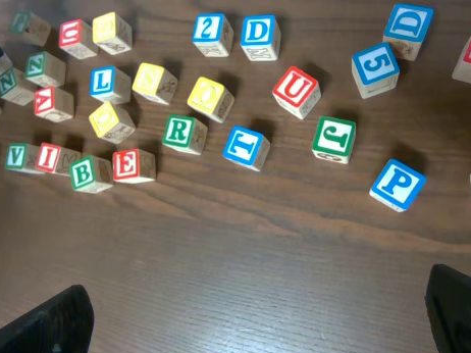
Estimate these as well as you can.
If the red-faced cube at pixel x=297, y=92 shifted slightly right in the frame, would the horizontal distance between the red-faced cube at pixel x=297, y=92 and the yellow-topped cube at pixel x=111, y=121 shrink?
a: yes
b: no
b

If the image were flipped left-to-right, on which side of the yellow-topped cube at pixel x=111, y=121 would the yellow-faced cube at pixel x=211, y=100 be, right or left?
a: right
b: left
b

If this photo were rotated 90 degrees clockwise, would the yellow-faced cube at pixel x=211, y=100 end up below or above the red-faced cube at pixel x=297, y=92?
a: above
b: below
a

